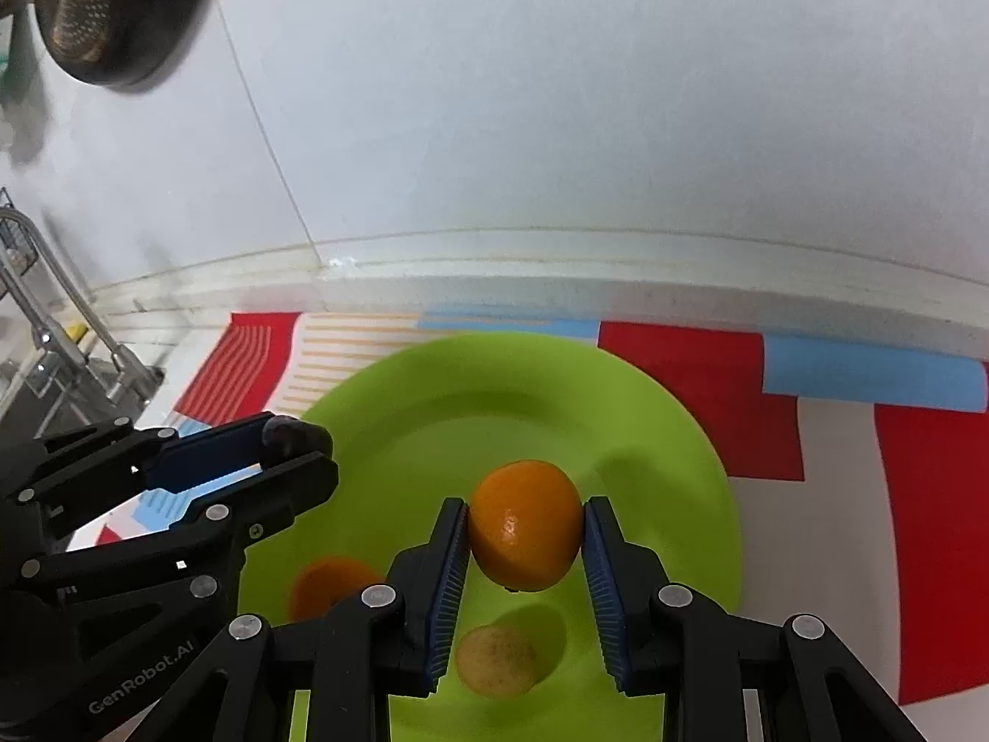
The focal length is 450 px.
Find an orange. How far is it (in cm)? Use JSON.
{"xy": [524, 511], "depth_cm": 10.0}
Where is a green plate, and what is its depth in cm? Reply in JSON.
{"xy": [426, 421], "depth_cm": 21.9}
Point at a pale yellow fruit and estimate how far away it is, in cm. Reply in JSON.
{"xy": [495, 657], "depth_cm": 12.4}
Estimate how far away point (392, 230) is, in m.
0.24
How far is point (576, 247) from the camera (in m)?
0.22
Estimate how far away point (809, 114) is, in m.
0.14
